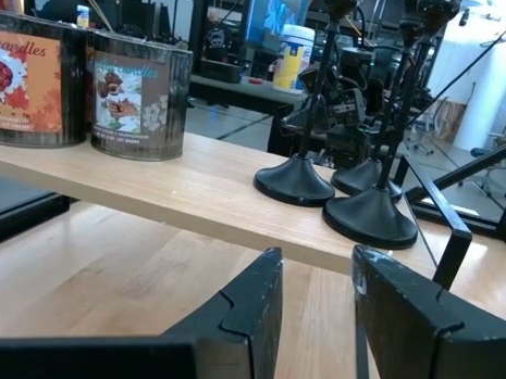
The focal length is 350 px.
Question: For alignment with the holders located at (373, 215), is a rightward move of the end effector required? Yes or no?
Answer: yes

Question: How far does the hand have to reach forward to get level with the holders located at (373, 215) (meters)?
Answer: 0.119

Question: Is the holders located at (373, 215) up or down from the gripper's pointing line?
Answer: down

